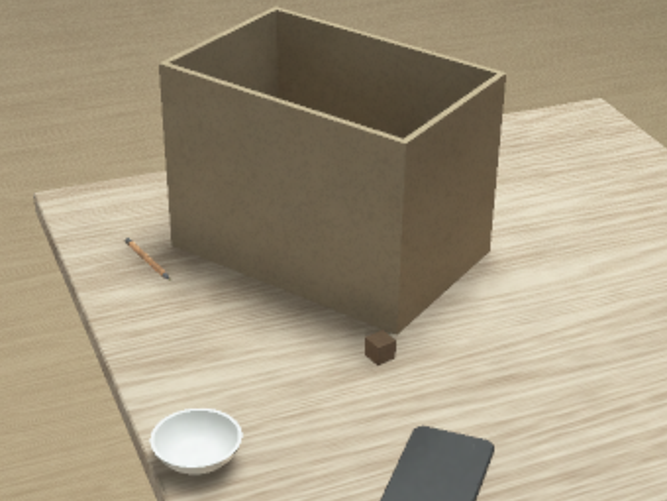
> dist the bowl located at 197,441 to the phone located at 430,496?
0.22 metres
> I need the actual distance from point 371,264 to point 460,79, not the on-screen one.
0.23 metres
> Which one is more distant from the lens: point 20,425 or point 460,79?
Point 20,425
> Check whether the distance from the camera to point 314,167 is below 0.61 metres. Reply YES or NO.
NO
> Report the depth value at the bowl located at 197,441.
1.16 metres
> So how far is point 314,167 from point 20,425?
1.19 metres
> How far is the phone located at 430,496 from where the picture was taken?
1.09 metres
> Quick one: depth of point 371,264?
1.29 metres
